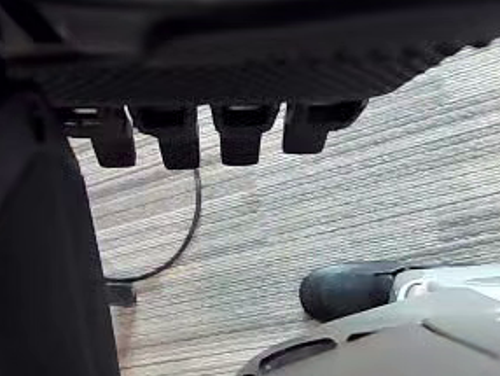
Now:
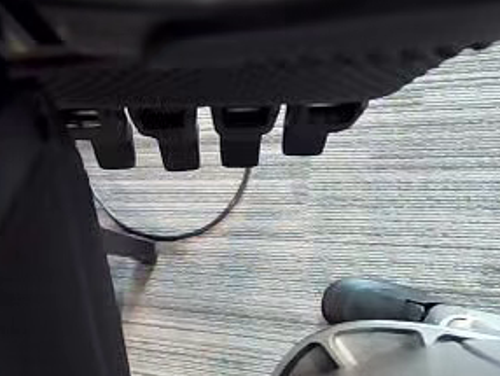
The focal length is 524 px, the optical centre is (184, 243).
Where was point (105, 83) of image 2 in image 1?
on the gripper
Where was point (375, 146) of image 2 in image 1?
hidden
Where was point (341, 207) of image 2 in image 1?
[294, 204]
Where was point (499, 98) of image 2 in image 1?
hidden
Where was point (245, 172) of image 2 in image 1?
[198, 196]
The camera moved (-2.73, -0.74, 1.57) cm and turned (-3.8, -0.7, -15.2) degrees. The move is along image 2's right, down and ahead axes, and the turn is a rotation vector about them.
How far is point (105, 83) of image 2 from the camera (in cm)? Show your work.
Match in image 1: it moves with the camera, so can't triangulate
Estimated depth ~ 6.5 cm
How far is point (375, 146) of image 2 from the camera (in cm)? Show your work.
Match in image 1: hidden, so can't triangulate
Estimated depth ~ 56.5 cm
